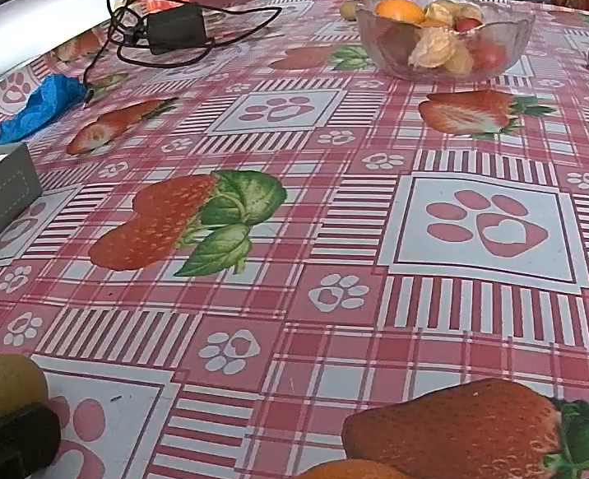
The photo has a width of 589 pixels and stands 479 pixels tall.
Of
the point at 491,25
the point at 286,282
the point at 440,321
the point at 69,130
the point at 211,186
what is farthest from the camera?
the point at 69,130

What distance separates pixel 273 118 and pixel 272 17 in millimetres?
321

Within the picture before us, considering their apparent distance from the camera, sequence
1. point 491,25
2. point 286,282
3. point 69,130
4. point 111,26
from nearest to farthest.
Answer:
1. point 286,282
2. point 491,25
3. point 69,130
4. point 111,26

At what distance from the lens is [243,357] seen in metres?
0.152

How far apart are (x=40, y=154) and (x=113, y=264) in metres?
0.207

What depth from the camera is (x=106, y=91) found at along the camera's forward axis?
1.498 feet

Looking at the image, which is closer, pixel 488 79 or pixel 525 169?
pixel 525 169

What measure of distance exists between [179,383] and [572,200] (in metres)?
0.173

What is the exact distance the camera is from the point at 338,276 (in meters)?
0.174

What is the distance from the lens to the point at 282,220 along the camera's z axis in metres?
0.209

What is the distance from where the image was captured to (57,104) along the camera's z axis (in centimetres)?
41.9

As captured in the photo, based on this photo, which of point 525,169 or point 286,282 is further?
point 525,169

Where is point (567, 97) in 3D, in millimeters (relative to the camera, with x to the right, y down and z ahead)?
(173, -104, 296)

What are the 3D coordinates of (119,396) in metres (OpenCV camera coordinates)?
(-0.057, 0.045, 0.148)

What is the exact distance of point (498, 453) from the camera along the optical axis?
0.109 metres

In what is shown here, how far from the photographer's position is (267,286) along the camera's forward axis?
17.7 cm

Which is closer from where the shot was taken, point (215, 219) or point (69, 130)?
point (215, 219)

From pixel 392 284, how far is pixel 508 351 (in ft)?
0.151

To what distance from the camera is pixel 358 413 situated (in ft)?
0.418

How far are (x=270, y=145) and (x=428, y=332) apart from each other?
160 mm

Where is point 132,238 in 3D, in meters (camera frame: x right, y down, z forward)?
(-0.074, -0.003, 0.223)

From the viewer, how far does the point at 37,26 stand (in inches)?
82.95

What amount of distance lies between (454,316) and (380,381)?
3.4cm
